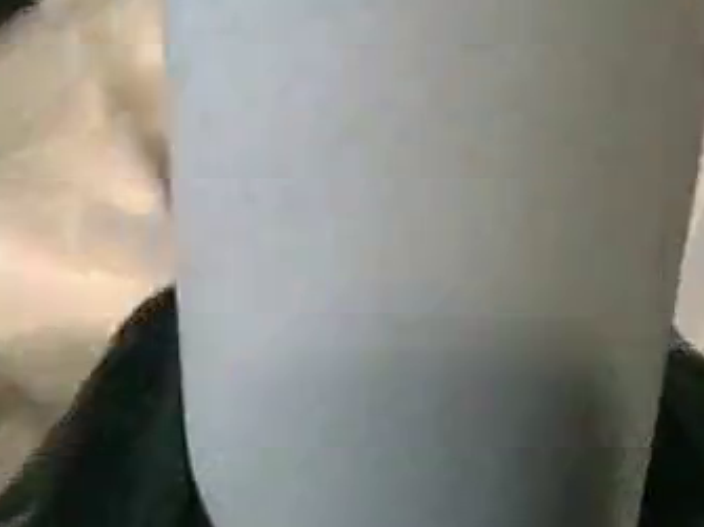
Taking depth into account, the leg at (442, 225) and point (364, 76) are 1.1 centimetres apart.
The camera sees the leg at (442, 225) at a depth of 5.4 centimetres.
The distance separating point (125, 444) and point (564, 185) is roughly 4.2 centimetres.
